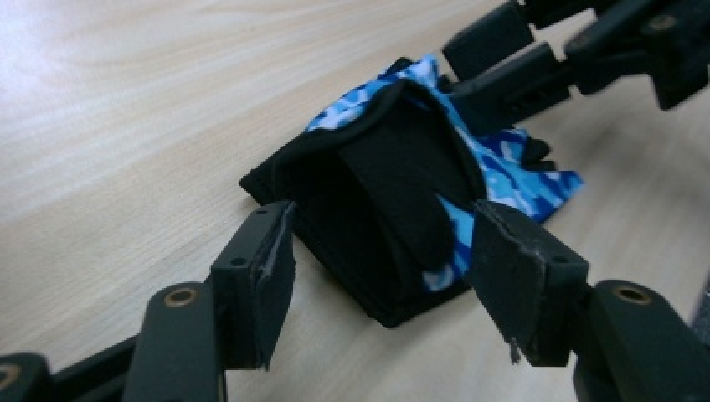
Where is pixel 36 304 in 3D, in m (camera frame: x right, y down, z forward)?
(-0.094, 0.030, 0.106)

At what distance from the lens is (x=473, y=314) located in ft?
0.431

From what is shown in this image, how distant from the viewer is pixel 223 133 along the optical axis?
0.494 feet

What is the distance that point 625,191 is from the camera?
0.179 metres

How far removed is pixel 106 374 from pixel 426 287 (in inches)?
3.54

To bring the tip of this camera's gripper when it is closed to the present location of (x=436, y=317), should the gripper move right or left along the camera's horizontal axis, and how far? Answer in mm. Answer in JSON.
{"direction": "right", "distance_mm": 19}

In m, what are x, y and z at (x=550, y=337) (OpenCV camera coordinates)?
(0.038, 0.027, 0.071)

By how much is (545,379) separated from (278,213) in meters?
0.109

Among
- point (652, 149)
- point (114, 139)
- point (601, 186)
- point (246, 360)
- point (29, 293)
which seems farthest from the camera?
point (652, 149)

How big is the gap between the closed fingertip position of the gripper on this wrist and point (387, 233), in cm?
0.7

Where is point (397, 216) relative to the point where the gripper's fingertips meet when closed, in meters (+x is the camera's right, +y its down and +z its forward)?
(0.004, -0.002, 0.006)

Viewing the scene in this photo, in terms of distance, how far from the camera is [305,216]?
0.366 feet

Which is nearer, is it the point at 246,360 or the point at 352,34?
the point at 246,360

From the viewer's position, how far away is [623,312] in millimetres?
60

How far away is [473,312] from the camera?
0.432 ft

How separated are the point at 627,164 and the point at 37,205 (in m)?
0.259

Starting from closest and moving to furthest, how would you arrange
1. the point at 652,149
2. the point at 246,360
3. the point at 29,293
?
the point at 246,360 → the point at 29,293 → the point at 652,149

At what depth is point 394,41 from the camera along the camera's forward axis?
0.674 feet

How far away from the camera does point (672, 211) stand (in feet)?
0.584

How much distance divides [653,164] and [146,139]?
0.248 m

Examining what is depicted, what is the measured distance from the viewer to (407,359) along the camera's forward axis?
0.119 meters

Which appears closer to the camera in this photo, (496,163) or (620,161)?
(496,163)

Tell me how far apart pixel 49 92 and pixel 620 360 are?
7.74 inches

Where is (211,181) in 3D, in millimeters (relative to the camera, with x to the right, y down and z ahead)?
(-55, -7, 138)

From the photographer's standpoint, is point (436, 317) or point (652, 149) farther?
point (652, 149)

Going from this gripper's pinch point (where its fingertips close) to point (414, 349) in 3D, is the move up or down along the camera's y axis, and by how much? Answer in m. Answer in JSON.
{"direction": "down", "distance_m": 0.042}

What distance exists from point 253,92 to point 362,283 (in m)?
0.101
